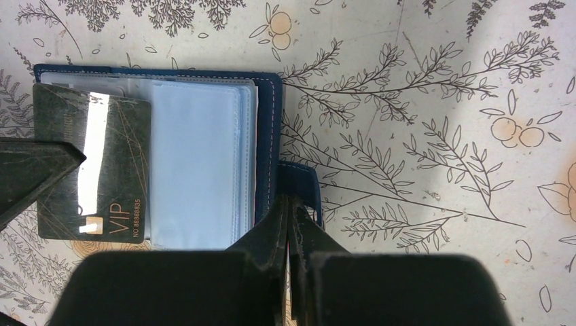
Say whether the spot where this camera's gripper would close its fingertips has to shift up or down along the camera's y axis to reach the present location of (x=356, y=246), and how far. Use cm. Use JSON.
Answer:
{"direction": "down", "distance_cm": 2.2}

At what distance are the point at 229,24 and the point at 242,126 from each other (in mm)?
51

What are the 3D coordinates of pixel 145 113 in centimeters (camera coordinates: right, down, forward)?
(-7.4, -2.7, 14.9)

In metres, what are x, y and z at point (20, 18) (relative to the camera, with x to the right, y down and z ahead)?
(-0.163, -0.089, 0.176)

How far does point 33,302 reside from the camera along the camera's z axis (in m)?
0.242

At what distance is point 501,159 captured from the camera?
0.121 meters

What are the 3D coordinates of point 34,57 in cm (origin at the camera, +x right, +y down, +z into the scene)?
(-15.9, -6.8, 18.0)

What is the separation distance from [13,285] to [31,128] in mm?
146

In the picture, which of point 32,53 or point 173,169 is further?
point 32,53

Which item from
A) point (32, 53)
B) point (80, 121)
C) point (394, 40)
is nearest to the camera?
point (394, 40)

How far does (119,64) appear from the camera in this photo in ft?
0.537

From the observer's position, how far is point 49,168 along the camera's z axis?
0.146 metres

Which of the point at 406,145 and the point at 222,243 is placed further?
the point at 222,243

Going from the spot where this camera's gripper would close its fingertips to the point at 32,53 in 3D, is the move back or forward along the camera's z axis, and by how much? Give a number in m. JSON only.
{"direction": "forward", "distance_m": 0.031}

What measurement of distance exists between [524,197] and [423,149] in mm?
45

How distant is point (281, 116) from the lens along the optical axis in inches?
5.66

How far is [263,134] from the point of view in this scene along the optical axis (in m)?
0.141

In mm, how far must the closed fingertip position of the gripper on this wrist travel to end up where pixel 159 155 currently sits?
72

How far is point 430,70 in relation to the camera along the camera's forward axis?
121mm

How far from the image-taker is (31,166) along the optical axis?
0.143 m

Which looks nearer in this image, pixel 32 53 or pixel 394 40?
pixel 394 40

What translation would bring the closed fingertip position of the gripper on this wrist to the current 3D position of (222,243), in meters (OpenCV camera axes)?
(-0.035, 0.022, 0.003)

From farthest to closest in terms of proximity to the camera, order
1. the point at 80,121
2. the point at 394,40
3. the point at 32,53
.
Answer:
the point at 32,53 → the point at 80,121 → the point at 394,40

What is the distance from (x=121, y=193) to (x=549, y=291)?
0.698 ft

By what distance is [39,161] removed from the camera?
0.471 feet

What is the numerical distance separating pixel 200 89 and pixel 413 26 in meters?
0.097

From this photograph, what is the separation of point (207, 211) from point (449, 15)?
0.139 meters
